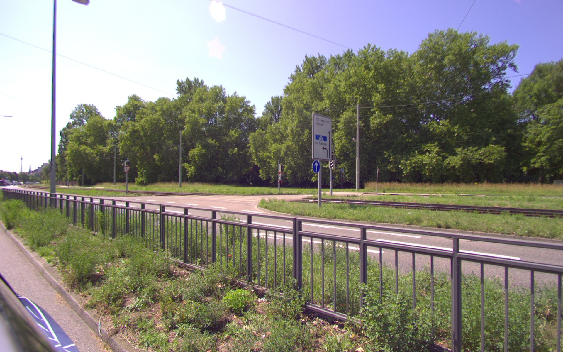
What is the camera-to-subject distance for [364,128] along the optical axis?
4275cm

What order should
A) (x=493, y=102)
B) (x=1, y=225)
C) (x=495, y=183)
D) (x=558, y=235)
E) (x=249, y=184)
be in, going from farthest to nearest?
1. (x=249, y=184)
2. (x=493, y=102)
3. (x=495, y=183)
4. (x=1, y=225)
5. (x=558, y=235)

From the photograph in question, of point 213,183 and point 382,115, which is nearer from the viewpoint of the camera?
point 382,115

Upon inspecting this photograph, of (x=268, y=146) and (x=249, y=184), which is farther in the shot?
(x=249, y=184)

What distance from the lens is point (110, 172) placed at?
79350 millimetres

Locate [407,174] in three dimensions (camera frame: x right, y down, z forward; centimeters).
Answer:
(1684, -13, 3787)

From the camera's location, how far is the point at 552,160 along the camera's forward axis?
40381mm

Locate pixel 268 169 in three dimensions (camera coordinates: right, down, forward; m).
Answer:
(-1.59, -0.98, 54.21)

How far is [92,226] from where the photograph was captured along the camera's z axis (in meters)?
7.29

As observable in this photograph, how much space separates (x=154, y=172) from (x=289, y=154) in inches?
1353

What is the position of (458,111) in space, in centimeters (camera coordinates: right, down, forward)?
(2451, -836, 3950)

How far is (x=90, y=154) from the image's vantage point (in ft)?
261

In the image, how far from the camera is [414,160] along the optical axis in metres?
37.2

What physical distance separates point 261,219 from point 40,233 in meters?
7.30

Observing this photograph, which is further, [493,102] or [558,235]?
[493,102]

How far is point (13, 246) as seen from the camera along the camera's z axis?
6.64 metres

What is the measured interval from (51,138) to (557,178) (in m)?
68.4

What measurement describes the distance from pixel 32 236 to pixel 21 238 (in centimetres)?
155

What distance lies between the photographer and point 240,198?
1065 inches

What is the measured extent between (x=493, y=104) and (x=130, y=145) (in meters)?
67.8

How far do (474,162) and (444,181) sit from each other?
157 inches

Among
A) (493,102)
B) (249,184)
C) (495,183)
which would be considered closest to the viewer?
(495,183)

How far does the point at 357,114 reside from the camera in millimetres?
44209
